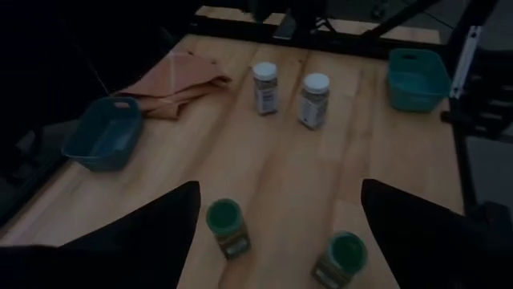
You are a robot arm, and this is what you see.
how long is the thing, the tan-lidded spice jar at [264, 69]
A) 0.059 m
B) 0.106 m

B)

Would the tan-lidded spice jar at [264, 69] make it through a 0.08 m-wide passage?
A) No
B) Yes

B)

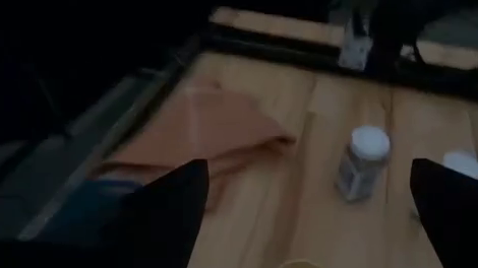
Would the round lid at [369, 140] make it through a 0.02 m-wide passage?
A) Yes
B) No

B)

